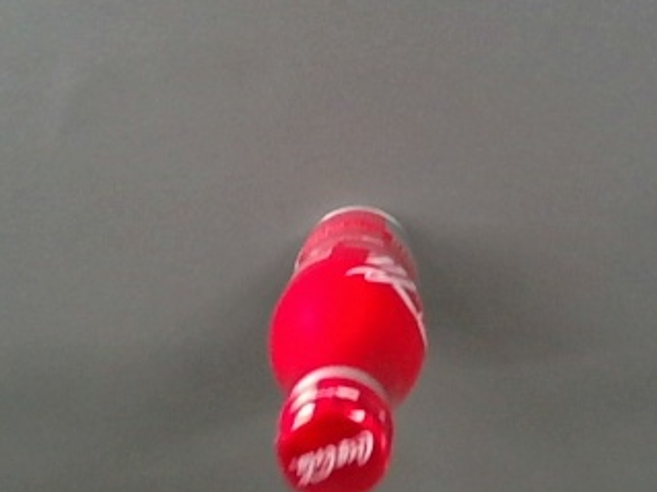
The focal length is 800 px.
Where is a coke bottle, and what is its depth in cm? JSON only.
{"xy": [344, 324], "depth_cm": 24.1}
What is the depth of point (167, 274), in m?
0.374
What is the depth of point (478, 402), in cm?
39.8
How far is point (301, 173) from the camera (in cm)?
36.6
